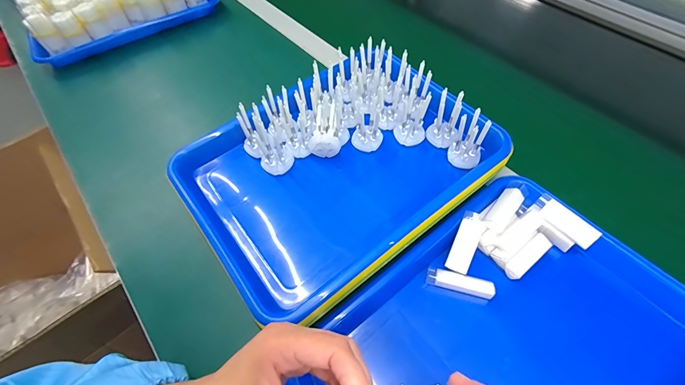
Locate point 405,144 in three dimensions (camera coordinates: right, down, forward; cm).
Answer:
(7.8, -5.9, 41.0)

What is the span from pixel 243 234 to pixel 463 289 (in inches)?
9.16

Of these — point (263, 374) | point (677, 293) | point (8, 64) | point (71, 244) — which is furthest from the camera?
point (8, 64)

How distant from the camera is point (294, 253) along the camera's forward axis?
342mm

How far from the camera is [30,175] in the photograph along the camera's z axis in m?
0.62

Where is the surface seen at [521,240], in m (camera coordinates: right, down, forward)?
(0.186, 0.050, 0.349)

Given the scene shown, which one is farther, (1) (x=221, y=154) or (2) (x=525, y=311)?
(1) (x=221, y=154)

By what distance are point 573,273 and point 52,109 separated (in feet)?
2.63

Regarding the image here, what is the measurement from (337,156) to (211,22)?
0.43 metres

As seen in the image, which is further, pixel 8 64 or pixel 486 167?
pixel 8 64

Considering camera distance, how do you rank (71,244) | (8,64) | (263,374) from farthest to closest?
(8,64)
(71,244)
(263,374)

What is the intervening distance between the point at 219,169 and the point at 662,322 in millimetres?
483

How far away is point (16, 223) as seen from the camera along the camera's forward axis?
67.7cm

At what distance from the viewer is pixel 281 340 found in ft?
0.65

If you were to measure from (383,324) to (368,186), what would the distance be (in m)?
0.15

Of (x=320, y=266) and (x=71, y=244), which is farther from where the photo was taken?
(x=71, y=244)

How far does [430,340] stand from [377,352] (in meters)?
0.05

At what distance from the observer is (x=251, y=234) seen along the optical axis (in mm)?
356

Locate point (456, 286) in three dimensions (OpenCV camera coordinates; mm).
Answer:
(115, 94, 336)

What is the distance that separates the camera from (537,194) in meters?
0.36

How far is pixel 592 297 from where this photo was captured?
13.38 inches

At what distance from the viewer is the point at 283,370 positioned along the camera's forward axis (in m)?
0.20

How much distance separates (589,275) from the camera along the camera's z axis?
1.142ft
